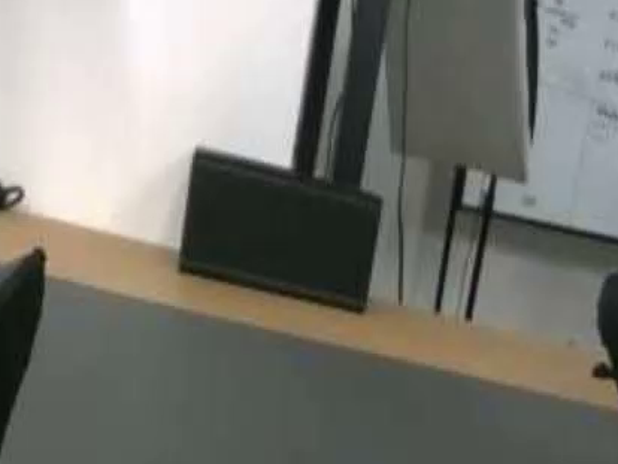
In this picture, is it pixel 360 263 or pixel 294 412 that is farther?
pixel 360 263

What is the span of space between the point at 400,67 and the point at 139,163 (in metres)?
1.489

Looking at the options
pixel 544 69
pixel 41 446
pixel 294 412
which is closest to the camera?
pixel 41 446

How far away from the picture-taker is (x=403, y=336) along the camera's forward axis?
710 mm

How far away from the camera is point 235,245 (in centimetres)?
75.4

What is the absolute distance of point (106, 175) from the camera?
2.812 feet

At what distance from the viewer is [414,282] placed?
10.779 feet

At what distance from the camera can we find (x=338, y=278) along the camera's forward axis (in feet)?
2.536

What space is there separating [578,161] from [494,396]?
9.398ft

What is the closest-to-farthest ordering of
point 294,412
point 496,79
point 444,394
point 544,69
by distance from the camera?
1. point 294,412
2. point 444,394
3. point 496,79
4. point 544,69

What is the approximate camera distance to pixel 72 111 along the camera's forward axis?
0.845 meters

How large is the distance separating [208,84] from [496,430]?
486 millimetres

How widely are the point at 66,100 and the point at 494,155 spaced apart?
1449 millimetres

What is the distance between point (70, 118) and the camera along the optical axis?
846 millimetres

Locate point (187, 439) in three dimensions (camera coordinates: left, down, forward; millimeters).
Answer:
(64, 82, 377)

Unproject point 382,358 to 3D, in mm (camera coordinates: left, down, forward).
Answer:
(-62, 80, 616)

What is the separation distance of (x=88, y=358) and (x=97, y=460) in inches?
4.91

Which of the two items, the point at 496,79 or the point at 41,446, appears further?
the point at 496,79

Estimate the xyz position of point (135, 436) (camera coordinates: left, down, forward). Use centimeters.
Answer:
(8.8, 7.8, 36.2)

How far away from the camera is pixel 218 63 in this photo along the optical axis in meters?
0.858

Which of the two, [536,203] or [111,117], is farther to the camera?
[536,203]

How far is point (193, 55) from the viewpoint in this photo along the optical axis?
2.803 ft

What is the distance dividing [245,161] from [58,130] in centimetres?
24.6
